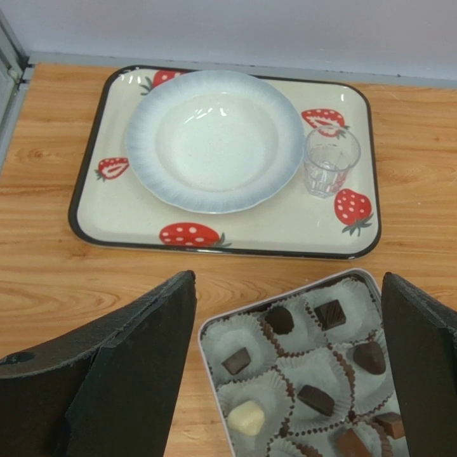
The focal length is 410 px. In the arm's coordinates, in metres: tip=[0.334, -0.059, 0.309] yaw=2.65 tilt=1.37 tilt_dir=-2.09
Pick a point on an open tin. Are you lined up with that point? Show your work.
Open tin: at (207, 354)
Where the gripper would land if lowered vertically: (258, 388)
Offset right in the image ≈ -0.050 m
Offset up in the image ≈ 0.030 m
Image right, in the arm's axes = (cos(yaw), sin(yaw)) = (cos(2.65), sin(2.65)) = (-0.882, 0.472)
Image up, in the arm's axes = (-sin(yaw), cos(yaw)) = (-0.472, -0.882)
Move = offset right × image right + offset up × image up = -0.050 × (-0.882, 0.472) + 0.030 × (-0.472, -0.882) = (0.030, -0.050) m
Target = tip + move = (0.334, -0.059) + (0.030, -0.050) = (0.364, -0.109) m
Distance to move = √(0.030² + (-0.050)²) = 0.058 m
Lined up (within 0.02 m)? 0.058 ≥ 0.02, so no
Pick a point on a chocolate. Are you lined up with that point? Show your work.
Chocolate: at (330, 313)
Where the gripper would land if lowered vertically: (258, 388)
Offset right in the image ≈ 0.070 m
Offset up in the image ≈ 0.073 m
Image right, in the arm's axes = (cos(yaw), sin(yaw)) = (cos(2.65), sin(2.65)) = (-0.882, 0.472)
Image up, in the arm's axes = (-sin(yaw), cos(yaw)) = (-0.472, -0.882)
Move = offset right × image right + offset up × image up = 0.070 × (-0.882, 0.472) + 0.073 × (-0.472, -0.882) = (-0.096, -0.031) m
Target = tip + move = (0.334, -0.059) + (-0.096, -0.031) = (0.238, -0.090) m
Distance to move = √((-0.096)² + (-0.031)²) = 0.101 m
Lined up (within 0.02 m)? 0.101 ≥ 0.02, so no
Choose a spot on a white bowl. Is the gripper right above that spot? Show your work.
White bowl: at (214, 143)
Where the gripper would land if lowered vertically: (258, 388)
Offset right in the image ≈ -0.068 m
Offset up in the image ≈ 0.287 m
Image right, in the arm's axes = (cos(yaw), sin(yaw)) = (cos(2.65), sin(2.65)) = (-0.882, 0.472)
Image up, in the arm's axes = (-sin(yaw), cos(yaw)) = (-0.472, -0.882)
Move = offset right × image right + offset up × image up = -0.068 × (-0.882, 0.472) + 0.287 × (-0.472, -0.882) = (-0.075, -0.285) m
Target = tip + move = (0.334, -0.059) + (-0.075, -0.285) = (0.259, -0.344) m
Distance to move = √((-0.075)² + (-0.285)²) = 0.295 m
Lined up (within 0.02 m)? 0.295 ≥ 0.02, so no
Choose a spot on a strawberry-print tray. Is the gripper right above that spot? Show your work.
Strawberry-print tray: at (107, 214)
Where the gripper would land if lowered vertically: (258, 388)
Offset right in the image ≈ -0.180 m
Offset up in the image ≈ 0.185 m
Image right, in the arm's axes = (cos(yaw), sin(yaw)) = (cos(2.65), sin(2.65)) = (-0.882, 0.472)
Image up, in the arm's axes = (-sin(yaw), cos(yaw)) = (-0.472, -0.882)
Move = offset right × image right + offset up × image up = -0.180 × (-0.882, 0.472) + 0.185 × (-0.472, -0.882) = (0.071, -0.248) m
Target = tip + move = (0.334, -0.059) + (0.071, -0.248) = (0.405, -0.307) m
Distance to move = √(0.071² + (-0.248)²) = 0.258 m
Lined up (within 0.02 m)? 0.258 ≥ 0.02, so no
